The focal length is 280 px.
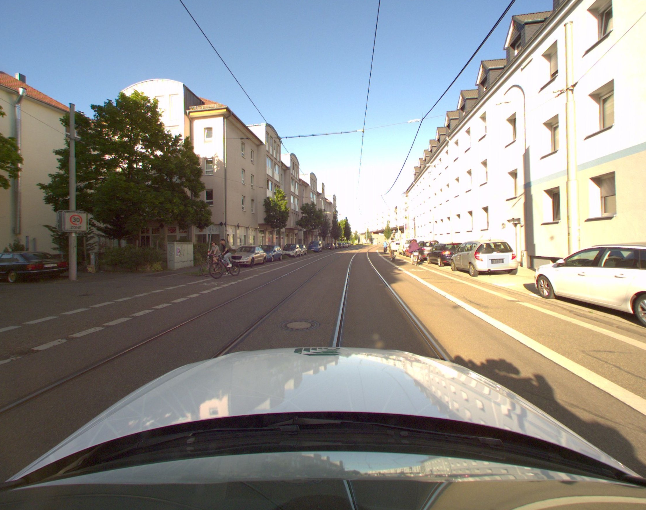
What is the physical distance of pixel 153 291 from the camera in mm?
9179

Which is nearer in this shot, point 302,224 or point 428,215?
point 428,215

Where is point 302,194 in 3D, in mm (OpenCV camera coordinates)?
(-4024, -11552, 53202)

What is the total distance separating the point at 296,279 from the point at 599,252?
359 inches

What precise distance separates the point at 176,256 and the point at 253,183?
16118 millimetres

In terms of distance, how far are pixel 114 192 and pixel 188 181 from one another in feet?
13.2

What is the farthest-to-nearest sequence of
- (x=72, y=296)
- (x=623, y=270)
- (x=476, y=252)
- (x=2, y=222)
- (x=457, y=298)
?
(x=2, y=222) > (x=476, y=252) > (x=72, y=296) > (x=457, y=298) > (x=623, y=270)

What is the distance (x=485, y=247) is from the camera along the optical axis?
12.9 m

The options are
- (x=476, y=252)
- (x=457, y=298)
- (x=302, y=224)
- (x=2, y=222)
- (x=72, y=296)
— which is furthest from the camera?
(x=302, y=224)

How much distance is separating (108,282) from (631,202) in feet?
64.6

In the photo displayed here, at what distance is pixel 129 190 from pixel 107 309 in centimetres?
1197

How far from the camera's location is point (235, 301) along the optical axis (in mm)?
7554

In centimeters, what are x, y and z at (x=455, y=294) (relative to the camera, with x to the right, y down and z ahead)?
(382, 111, 837)

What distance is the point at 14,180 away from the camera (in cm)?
2239

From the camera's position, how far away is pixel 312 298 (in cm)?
769

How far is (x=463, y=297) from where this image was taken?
795 centimetres

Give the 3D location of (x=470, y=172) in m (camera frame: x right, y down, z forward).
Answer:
(11.35, -6.32, 21.92)

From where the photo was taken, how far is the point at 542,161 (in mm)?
13205

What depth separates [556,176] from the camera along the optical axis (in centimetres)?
1237

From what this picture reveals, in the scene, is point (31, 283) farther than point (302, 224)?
No

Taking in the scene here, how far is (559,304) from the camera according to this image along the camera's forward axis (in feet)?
23.4

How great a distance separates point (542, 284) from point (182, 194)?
21.4m

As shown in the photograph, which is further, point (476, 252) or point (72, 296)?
point (476, 252)
